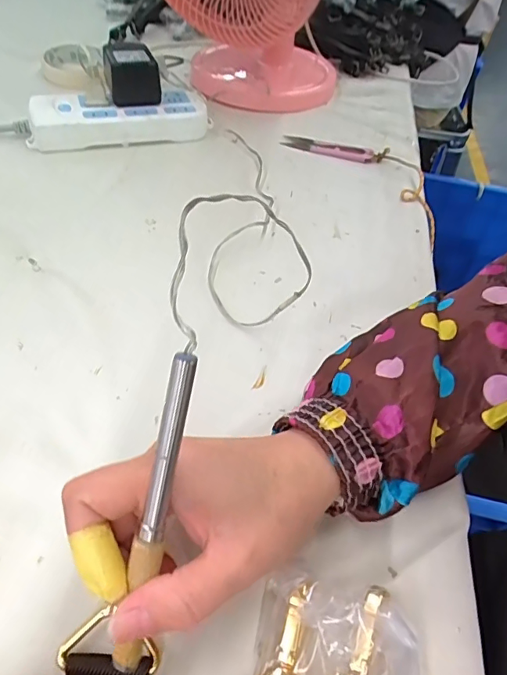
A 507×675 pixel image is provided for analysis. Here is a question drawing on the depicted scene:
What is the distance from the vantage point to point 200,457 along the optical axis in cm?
19.5

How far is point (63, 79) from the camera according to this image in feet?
1.964

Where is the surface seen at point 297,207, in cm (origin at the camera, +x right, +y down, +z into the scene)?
(4.2, -12.5, 46.1)

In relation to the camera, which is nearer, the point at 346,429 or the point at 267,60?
the point at 346,429

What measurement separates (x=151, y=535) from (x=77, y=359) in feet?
0.558

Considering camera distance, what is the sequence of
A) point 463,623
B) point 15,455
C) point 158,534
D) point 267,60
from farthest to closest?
point 267,60, point 15,455, point 463,623, point 158,534

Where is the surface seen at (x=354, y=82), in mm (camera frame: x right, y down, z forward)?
(148, -373, 703)

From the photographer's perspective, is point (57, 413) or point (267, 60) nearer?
point (57, 413)

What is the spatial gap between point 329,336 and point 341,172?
0.798 ft

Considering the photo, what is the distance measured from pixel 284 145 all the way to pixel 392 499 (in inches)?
17.01

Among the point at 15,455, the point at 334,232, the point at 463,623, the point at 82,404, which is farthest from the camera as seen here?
the point at 334,232

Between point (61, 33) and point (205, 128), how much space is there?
0.519 meters

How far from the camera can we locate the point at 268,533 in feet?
0.636

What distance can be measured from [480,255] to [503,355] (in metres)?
1.091

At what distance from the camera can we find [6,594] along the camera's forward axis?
0.225 metres

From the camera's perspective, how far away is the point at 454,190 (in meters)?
1.132

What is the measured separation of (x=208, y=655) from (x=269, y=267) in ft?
0.896

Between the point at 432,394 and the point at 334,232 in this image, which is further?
the point at 334,232

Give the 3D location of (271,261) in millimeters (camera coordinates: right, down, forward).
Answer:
(15, -63, 400)

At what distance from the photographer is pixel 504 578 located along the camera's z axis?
0.263 meters

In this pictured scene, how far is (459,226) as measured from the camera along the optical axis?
1.167m

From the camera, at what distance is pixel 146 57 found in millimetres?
500

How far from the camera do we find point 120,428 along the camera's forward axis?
0.291 meters
